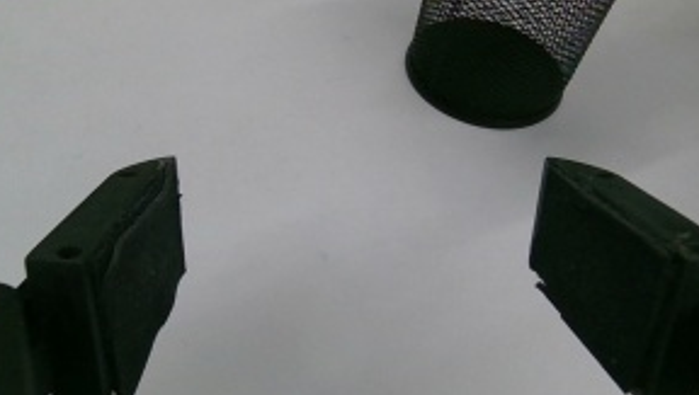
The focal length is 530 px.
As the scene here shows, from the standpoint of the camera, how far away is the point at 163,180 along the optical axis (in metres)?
0.093

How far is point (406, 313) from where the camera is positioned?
196 millimetres

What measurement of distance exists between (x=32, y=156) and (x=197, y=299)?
0.101 meters

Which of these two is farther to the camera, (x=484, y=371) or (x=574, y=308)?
(x=484, y=371)

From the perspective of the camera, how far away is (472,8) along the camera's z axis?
0.222 meters

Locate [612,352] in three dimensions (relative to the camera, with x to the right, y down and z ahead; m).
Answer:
(0.042, 0.025, 0.086)

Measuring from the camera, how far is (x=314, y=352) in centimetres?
18.2

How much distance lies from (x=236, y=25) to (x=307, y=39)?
0.040m

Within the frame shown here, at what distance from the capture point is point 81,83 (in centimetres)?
24.7

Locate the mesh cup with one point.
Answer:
[525,10]

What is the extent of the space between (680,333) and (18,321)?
3.46 inches

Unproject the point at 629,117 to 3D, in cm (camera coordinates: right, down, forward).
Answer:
(14.4, -4.1, 27.7)

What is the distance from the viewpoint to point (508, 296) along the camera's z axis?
20.5cm

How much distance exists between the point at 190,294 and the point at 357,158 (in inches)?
3.73

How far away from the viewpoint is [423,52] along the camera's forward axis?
10.16 inches

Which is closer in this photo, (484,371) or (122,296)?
(122,296)

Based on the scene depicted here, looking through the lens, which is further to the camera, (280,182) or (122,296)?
(280,182)

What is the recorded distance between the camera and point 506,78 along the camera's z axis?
24.1cm
